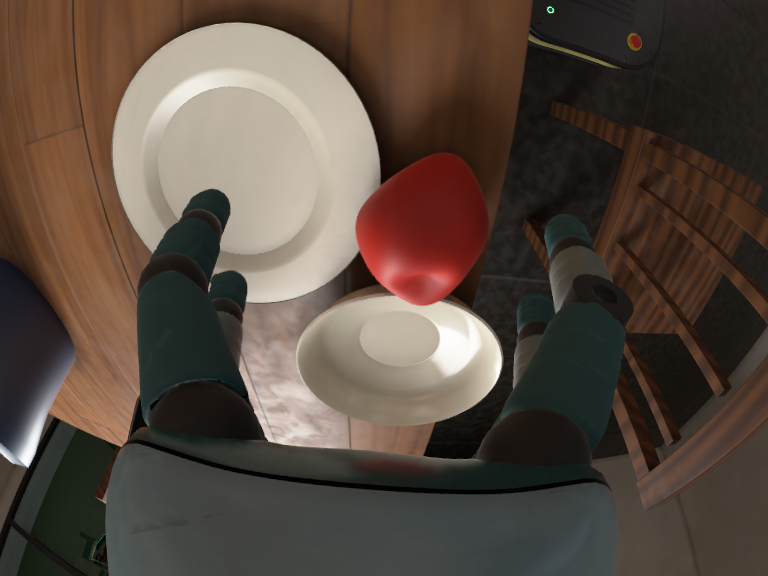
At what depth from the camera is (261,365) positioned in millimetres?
388

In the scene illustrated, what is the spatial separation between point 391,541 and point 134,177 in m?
0.320

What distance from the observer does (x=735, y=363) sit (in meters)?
1.613

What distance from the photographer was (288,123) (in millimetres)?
216

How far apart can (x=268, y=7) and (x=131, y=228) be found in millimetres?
246

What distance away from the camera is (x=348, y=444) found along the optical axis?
501mm

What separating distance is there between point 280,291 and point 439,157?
0.183 meters

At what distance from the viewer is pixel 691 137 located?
82.3cm

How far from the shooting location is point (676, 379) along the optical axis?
1.687 m

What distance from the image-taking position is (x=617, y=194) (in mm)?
560

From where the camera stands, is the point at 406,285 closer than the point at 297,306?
Yes

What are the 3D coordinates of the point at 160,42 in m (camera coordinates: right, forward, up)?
(-0.172, 0.174, 0.189)

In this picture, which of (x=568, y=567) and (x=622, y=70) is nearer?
(x=568, y=567)

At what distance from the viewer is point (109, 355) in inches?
16.44

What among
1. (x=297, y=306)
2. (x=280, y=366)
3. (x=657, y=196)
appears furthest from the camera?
(x=657, y=196)

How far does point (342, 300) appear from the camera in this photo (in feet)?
0.867

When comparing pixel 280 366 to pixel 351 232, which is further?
pixel 280 366

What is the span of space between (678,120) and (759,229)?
0.974m

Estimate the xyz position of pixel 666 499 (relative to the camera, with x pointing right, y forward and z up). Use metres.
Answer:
(0.455, 0.338, -0.341)

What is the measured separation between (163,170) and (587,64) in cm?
113.6

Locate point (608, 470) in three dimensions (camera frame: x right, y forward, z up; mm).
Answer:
(2007, 2282, -1632)

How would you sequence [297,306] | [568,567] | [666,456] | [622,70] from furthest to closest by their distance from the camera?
[666,456], [622,70], [297,306], [568,567]

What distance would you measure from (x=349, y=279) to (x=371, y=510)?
0.278m
